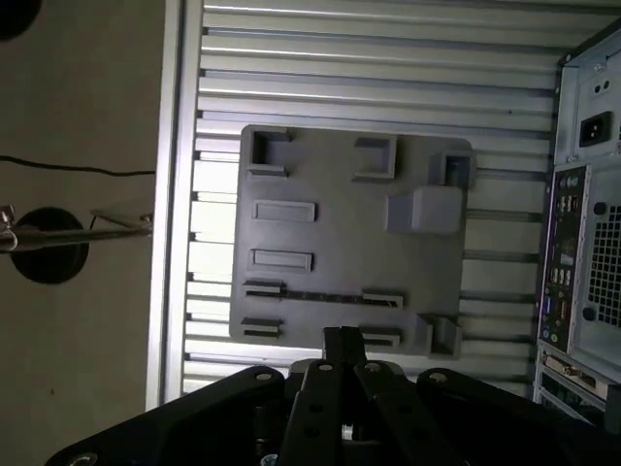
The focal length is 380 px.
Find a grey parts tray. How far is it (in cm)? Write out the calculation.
Position in the image: (350, 225)
Endpoints: (236, 233), (462, 248)
Size in pixels = √((462 - 236)² + (248 - 233)²) = 226 px
Actual size ≈ 21.4 cm
Distance from the camera = focal length · actual size / size in pixels = 380 · 21.4 / 226 = 36.0 cm
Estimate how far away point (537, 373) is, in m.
0.36
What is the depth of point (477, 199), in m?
0.36
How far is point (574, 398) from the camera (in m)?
0.30
